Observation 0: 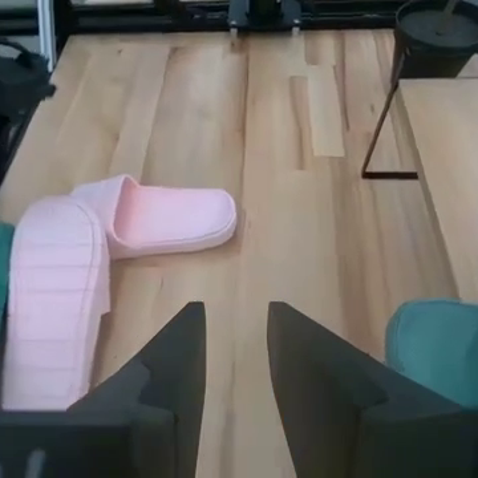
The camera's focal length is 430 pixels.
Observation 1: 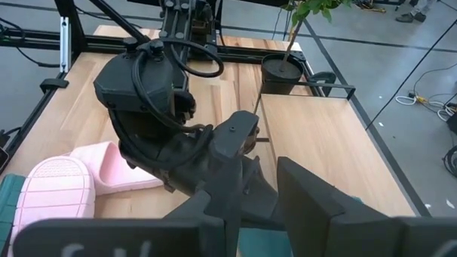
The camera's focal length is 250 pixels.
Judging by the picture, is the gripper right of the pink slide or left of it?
right
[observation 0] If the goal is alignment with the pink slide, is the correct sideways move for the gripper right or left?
left
